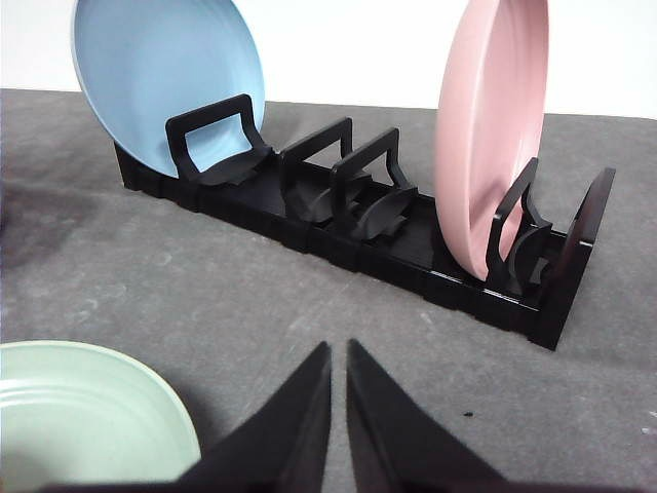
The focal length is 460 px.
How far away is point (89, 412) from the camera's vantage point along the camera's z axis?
23.2cm

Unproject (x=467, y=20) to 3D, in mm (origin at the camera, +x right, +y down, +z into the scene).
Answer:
(61, -106, 219)

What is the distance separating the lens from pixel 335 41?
658 mm

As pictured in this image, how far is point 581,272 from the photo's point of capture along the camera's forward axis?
0.853ft

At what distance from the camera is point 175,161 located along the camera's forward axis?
1.338 ft

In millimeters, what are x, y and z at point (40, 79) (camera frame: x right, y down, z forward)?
(-457, -255, 716)

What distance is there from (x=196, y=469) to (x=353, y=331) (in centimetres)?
23.3

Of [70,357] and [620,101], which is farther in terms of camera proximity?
[620,101]

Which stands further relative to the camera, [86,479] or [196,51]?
[196,51]

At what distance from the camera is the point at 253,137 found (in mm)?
481

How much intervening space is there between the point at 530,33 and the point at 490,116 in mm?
64

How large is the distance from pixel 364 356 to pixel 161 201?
1.210 ft

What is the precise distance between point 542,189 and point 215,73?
1.169 feet

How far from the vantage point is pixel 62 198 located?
43.1 centimetres

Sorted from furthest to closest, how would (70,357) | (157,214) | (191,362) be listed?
1. (157,214)
2. (191,362)
3. (70,357)

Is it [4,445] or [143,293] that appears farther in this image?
[143,293]

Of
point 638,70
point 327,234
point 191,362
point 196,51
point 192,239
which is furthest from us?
point 638,70

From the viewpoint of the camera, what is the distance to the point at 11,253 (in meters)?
0.357

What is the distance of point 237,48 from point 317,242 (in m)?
0.257

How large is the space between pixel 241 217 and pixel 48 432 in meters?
0.212

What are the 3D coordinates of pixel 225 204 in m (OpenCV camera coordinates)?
(-0.097, -0.035, 0.400)

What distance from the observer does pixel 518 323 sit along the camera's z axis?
29.7 centimetres

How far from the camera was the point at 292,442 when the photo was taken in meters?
0.076
